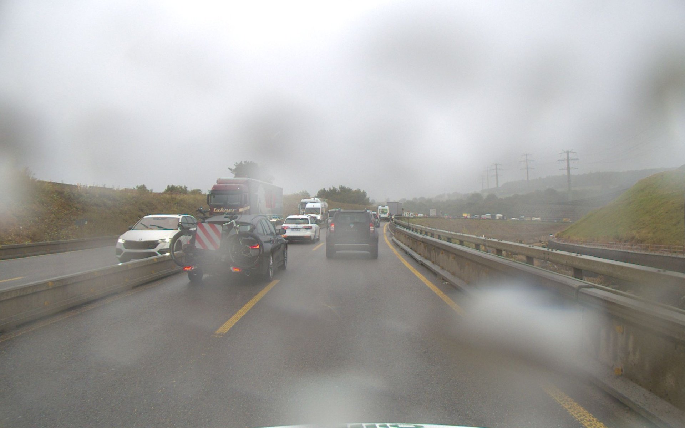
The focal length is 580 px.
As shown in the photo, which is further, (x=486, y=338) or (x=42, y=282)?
(x=42, y=282)

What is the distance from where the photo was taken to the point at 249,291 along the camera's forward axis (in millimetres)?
11043

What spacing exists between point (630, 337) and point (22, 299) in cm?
739

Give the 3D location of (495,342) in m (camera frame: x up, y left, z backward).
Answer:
(-1.49, -1.74, -6.80)

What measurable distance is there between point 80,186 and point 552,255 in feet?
141

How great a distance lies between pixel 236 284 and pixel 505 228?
5.06 meters

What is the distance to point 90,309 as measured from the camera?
924cm

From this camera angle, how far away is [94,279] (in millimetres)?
9947

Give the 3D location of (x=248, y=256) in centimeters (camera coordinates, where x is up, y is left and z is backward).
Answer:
(-85, 191, -1102)

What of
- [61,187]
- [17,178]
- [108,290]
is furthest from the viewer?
[61,187]

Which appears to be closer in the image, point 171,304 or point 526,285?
point 526,285

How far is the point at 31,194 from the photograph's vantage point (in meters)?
34.1

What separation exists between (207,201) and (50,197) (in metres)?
42.0

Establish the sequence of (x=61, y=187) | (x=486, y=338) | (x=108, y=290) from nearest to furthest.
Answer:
1. (x=486, y=338)
2. (x=108, y=290)
3. (x=61, y=187)

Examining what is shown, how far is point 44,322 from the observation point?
8.00m

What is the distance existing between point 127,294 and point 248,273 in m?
2.21

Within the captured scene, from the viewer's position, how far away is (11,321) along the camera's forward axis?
7.10 metres

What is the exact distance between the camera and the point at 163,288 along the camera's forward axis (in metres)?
10.7

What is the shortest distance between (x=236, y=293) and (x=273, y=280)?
3.03ft

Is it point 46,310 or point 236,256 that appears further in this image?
point 236,256

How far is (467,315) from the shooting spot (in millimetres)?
8491

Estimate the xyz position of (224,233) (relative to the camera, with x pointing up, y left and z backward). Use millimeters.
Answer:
(-421, 2358, -10969)

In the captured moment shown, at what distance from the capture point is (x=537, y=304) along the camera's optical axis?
6889 mm
